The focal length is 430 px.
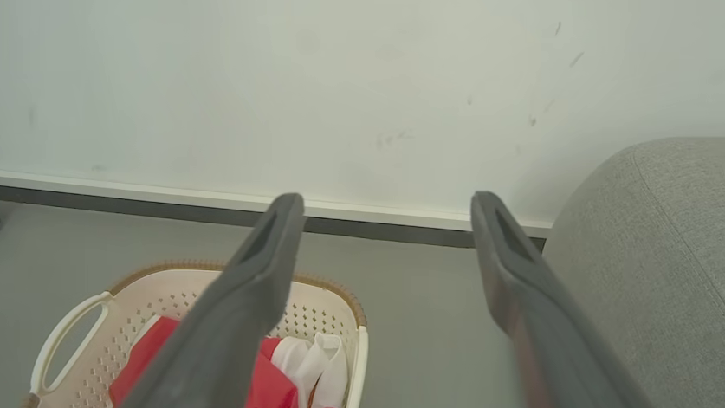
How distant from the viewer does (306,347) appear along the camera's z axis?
1.667 ft

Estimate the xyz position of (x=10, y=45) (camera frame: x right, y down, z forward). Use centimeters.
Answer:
(-49.8, -22.5, 60.8)

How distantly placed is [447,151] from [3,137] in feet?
2.389

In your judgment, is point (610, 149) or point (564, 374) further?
point (610, 149)

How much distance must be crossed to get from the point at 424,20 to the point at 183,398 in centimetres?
51.5

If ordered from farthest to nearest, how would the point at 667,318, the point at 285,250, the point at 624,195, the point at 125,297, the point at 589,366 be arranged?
1. the point at 125,297
2. the point at 624,195
3. the point at 667,318
4. the point at 285,250
5. the point at 589,366

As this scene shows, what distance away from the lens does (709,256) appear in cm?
26.7

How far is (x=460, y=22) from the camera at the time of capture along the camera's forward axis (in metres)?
0.494

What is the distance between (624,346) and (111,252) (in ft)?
2.422

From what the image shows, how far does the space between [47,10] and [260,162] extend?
338 millimetres

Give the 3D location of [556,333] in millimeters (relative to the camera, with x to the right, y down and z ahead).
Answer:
(33, 22, 68)

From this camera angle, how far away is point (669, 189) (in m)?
0.325

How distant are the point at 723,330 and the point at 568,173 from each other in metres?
0.394

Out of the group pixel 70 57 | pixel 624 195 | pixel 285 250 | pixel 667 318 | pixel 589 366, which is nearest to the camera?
pixel 589 366

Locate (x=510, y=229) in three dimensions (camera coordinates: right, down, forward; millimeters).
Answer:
(33, 6, 92)

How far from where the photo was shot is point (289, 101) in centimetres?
59.8

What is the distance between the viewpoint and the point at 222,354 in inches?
2.80

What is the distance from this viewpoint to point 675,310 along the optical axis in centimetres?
27.2

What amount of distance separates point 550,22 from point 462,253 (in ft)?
1.253

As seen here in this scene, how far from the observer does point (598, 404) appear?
2.23 inches

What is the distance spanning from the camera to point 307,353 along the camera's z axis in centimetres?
50.3

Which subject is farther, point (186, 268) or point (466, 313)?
point (466, 313)

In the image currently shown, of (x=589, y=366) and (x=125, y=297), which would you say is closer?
(x=589, y=366)
